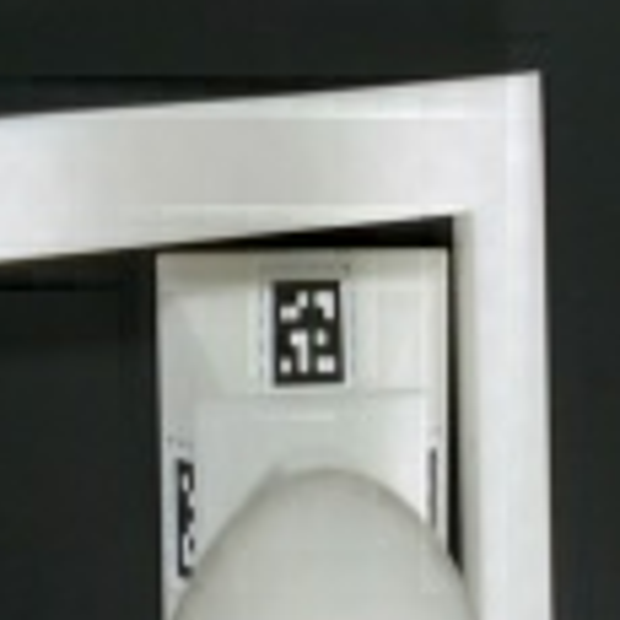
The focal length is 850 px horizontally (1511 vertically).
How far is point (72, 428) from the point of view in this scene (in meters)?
0.262

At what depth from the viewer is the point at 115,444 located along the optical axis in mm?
263

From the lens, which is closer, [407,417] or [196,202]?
[407,417]

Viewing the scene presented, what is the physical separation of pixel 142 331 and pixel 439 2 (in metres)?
0.106

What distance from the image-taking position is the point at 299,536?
0.134 metres

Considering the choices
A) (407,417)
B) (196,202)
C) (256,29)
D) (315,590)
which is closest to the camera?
(315,590)

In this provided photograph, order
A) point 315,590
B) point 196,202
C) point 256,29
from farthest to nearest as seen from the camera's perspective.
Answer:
point 256,29 > point 196,202 > point 315,590

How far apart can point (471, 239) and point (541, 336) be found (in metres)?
0.026

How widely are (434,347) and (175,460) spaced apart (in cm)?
7.8

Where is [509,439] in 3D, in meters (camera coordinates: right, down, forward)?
(0.056, 0.021, 0.236)

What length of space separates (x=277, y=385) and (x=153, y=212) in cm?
4.2

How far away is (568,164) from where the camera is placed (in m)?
0.262

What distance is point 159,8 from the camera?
257 mm

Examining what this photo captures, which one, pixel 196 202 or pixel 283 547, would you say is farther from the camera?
pixel 196 202

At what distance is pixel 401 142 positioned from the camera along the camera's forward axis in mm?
231

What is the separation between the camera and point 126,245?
232mm

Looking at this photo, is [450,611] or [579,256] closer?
[450,611]

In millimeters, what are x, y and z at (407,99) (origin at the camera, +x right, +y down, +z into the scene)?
(26, -32, 231)

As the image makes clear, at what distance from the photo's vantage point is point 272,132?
23.0 centimetres

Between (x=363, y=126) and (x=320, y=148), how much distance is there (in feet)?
0.040

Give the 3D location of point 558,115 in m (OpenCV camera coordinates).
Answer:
(0.077, -0.034, 0.261)

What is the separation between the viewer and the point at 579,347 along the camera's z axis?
0.265m
